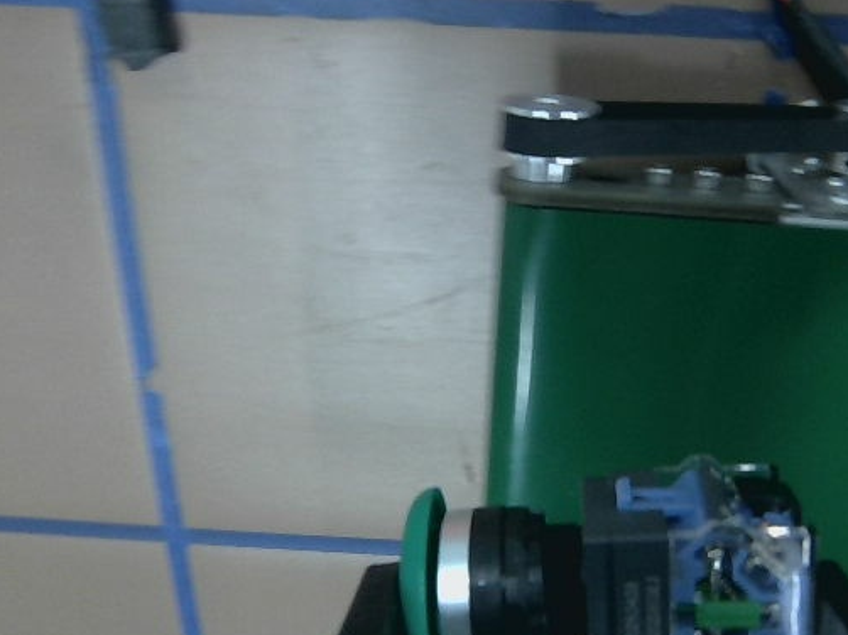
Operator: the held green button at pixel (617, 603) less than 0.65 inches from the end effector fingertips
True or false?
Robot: False.
